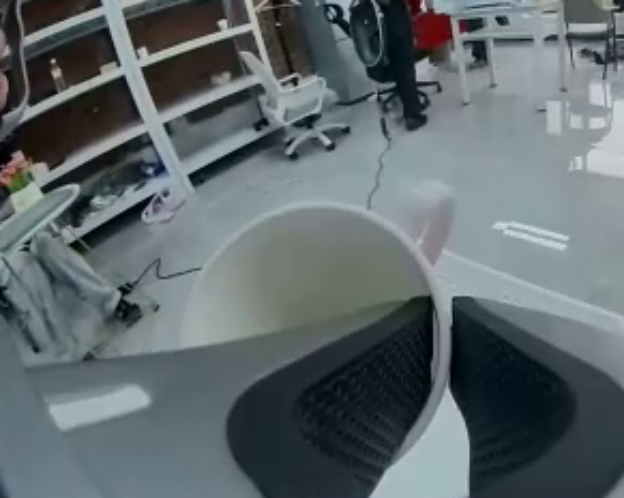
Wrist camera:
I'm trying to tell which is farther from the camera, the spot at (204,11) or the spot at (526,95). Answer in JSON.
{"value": "spot at (204,11)"}
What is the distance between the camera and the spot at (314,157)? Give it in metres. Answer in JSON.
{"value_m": 2.44}
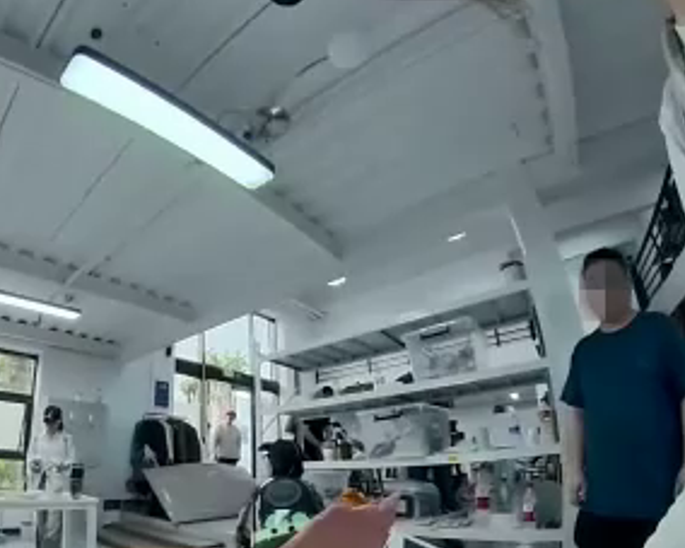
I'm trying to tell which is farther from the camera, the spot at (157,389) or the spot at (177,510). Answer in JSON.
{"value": "spot at (157,389)"}
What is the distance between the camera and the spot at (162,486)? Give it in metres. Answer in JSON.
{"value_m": 3.55}
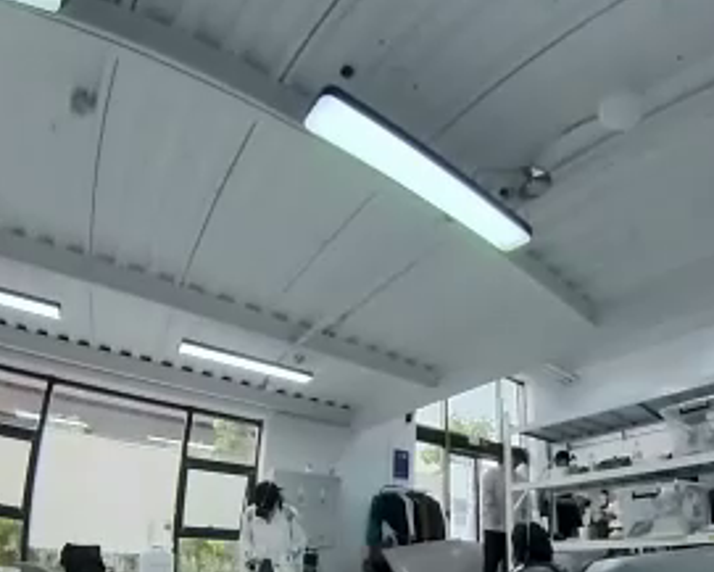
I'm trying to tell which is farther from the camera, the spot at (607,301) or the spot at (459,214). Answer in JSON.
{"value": "spot at (607,301)"}
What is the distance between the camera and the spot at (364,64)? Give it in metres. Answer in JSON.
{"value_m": 1.79}
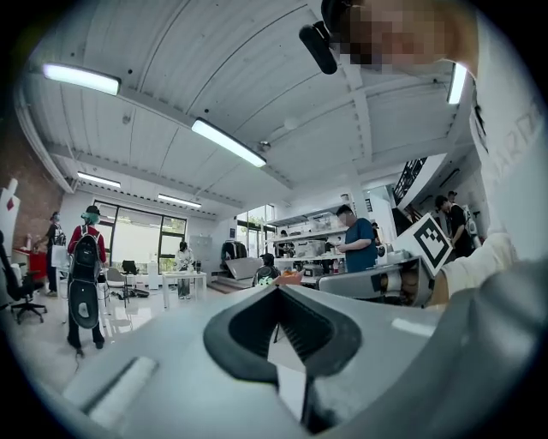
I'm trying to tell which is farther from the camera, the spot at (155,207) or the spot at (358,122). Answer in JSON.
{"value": "spot at (155,207)"}
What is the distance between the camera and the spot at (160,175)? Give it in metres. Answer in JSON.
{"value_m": 2.38}
